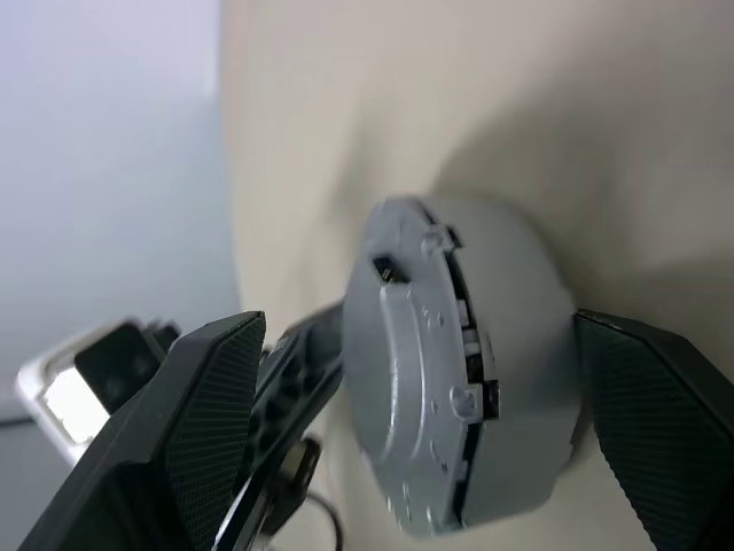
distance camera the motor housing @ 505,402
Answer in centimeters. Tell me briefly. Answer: 8.6 cm from the camera.
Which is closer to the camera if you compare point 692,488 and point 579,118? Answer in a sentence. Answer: Point 692,488 is closer.
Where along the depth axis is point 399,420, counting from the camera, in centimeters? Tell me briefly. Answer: 10.4 cm, roughly.
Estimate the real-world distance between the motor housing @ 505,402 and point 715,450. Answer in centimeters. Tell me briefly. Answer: Best guess: 3.2 cm.
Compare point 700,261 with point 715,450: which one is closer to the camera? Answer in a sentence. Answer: Point 715,450 is closest.
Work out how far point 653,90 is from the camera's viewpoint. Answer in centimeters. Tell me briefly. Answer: Close to 9.4 cm.
